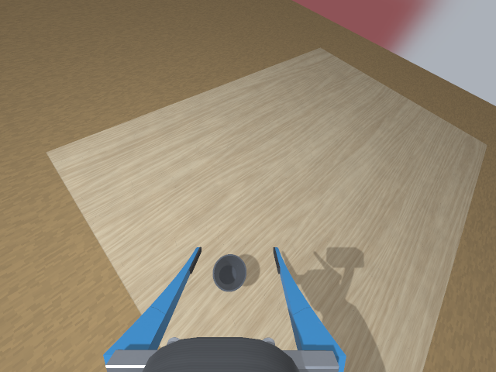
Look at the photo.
Gripper fingertips — closer to the point at x=114, y=262 or the point at x=240, y=238?
Answer: point at x=240, y=238
Along the approach axis only, how far from the fingertips to the cup (millimeters)? Number only.
Answer: 254
Along the approach axis only, how far from the fingertips to the point at x=193, y=332 (millimeters)? Number only.
Answer: 168
Is the cup to your left, gripper-wise? (Y/N)
Answer: Y.
In the left-right direction, how far is the point at x=193, y=332 from the fingers (millimeters)?
Answer: left by 113
